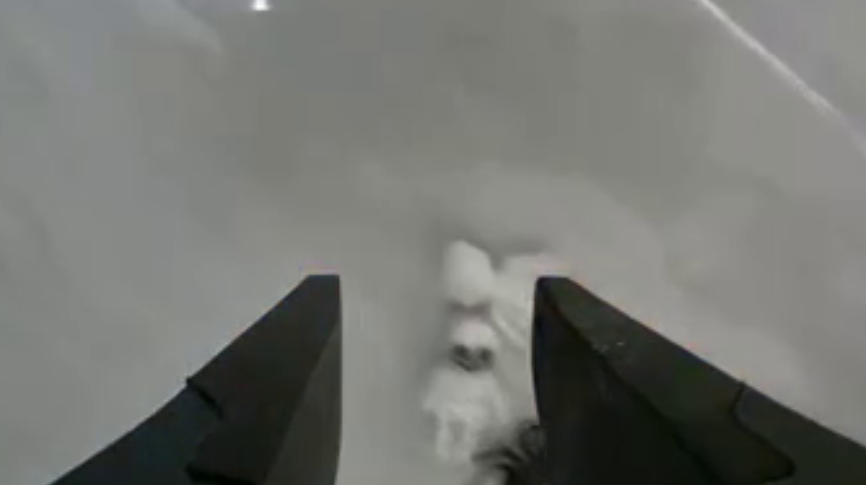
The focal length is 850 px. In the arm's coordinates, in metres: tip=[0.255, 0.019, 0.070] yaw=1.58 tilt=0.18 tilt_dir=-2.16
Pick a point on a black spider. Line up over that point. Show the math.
Black spider: pixel (517, 468)
Spot straight below the gripper: (480, 178)
Offset right in the picture: about 0.010 m
Offset up in the picture: about -0.068 m
Picture right, in the arm's axes = (cos(yaw), sin(yaw)) = (cos(1.58), sin(1.58)) = (-0.009, 1.000)
Picture up, in the arm's axes = (-sin(yaw), cos(yaw)) = (-1.000, -0.009)
Move = offset right * picture right + offset up * picture up = 0.010 * (-0.009, 1.000) + (-0.068) * (-1.000, -0.009) = (0.068, 0.011) m
New position = tip + move = (0.255, 0.019) + (0.068, 0.011) = (0.323, 0.030) m
Distance to move = sqrt(0.068^2 + 0.011^2) = 0.069 m
Lined up already (within 0.02 m)? 0.069 >= 0.02, so no
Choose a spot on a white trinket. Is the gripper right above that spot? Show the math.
White trinket: pixel (465, 356)
Spot straight below the gripper: (480, 178)
Offset right in the picture: about -0.002 m
Offset up in the picture: about -0.041 m
Picture right, in the arm's axes = (cos(yaw), sin(yaw)) = (cos(1.58), sin(1.58)) = (-0.009, 1.000)
Picture up, in the arm's axes = (-sin(yaw), cos(yaw)) = (-1.000, -0.009)
Move = offset right * picture right + offset up * picture up = -0.002 * (-0.009, 1.000) + (-0.041) * (-1.000, -0.009) = (0.041, -0.002) m
New position = tip + move = (0.255, 0.019) + (0.041, -0.002) = (0.296, 0.017) m
Distance to move = sqrt(0.041^2 + (-0.002)^2) = 0.041 m
Lined up (within 0.02 m)? 0.041 >= 0.02, so no
